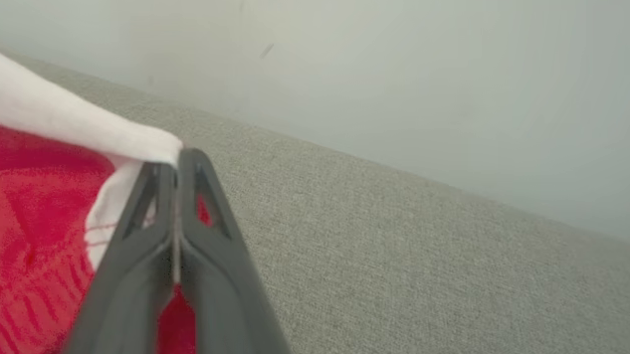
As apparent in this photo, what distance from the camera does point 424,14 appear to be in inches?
17.48

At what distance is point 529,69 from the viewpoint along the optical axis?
0.45 metres

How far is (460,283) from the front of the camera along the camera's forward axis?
26.2cm

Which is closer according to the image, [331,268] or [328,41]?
[331,268]

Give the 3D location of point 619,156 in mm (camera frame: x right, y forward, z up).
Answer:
(252, 477, 19)

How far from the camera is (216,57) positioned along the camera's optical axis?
19.44 inches

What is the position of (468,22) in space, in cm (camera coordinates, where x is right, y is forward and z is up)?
(12.5, 44.2, 13.1)

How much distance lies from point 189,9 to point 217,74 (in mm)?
72

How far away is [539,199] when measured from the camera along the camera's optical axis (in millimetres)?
509

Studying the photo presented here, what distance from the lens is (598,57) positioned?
1.445 feet

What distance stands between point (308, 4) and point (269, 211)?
0.26 meters

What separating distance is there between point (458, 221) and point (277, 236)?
0.12 m

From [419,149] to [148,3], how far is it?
1.013 feet

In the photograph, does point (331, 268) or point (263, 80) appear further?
point (263, 80)

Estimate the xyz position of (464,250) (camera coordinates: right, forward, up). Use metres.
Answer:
(0.077, 0.290, -0.039)

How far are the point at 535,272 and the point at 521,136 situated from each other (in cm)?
21.9

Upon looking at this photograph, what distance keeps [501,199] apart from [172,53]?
35.5cm

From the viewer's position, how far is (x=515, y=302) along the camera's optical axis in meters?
0.26

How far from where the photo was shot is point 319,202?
0.937 feet

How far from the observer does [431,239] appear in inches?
11.36

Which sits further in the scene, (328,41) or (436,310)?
(328,41)
